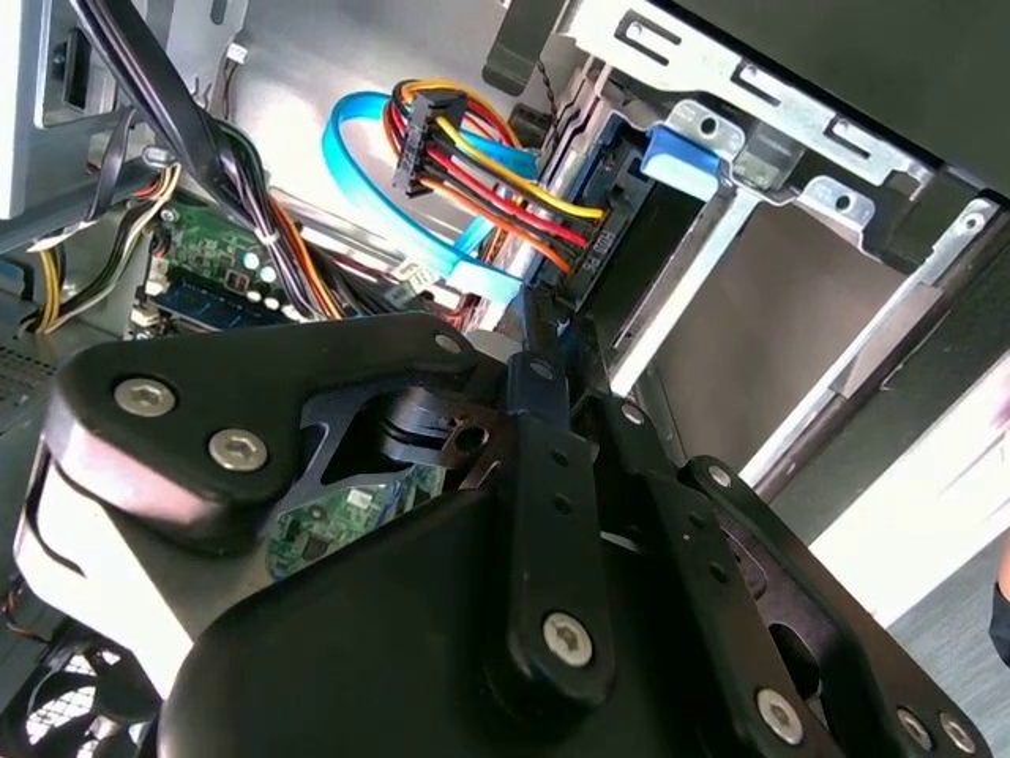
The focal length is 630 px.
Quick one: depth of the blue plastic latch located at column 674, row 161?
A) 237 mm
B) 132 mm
B) 132 mm
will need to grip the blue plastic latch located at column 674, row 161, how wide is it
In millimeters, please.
11 mm
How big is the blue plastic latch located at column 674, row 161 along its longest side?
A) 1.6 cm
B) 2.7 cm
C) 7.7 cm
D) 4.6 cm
A) 1.6 cm
